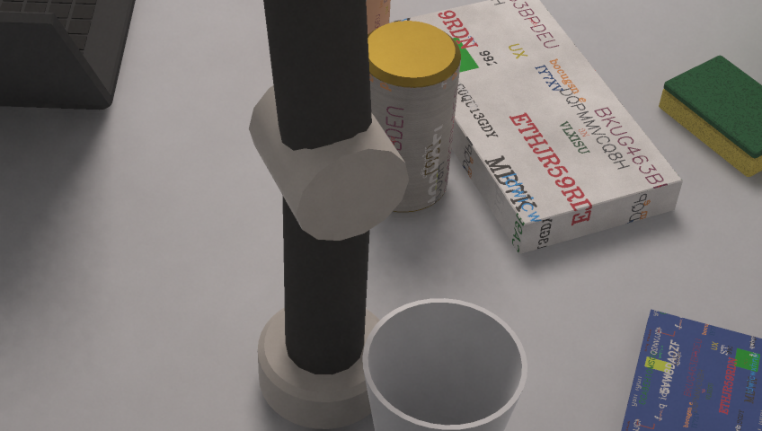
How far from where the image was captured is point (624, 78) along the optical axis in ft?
3.401

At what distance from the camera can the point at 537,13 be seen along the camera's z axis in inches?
40.98

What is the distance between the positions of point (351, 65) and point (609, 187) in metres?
0.339

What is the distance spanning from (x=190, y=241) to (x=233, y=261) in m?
0.035

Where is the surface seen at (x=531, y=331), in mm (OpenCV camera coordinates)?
(97, 75, 856)

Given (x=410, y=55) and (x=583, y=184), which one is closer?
(x=410, y=55)

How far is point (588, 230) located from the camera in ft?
2.998

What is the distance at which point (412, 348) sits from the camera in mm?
766

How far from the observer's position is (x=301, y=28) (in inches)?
23.40

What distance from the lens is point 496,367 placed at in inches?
29.74

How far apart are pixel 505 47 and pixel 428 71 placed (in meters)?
0.182

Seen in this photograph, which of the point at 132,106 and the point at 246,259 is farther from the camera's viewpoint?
the point at 132,106

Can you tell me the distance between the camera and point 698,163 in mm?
972

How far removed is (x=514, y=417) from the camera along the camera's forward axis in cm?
80.9

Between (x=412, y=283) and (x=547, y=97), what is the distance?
0.617ft

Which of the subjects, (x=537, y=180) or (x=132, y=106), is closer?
(x=537, y=180)

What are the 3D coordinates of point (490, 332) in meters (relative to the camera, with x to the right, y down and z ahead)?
(0.061, 0.066, 0.749)

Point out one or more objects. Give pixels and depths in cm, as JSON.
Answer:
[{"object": "sponge", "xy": [720, 110], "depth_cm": 97.5}, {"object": "can", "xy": [416, 102], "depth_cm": 84.8}]
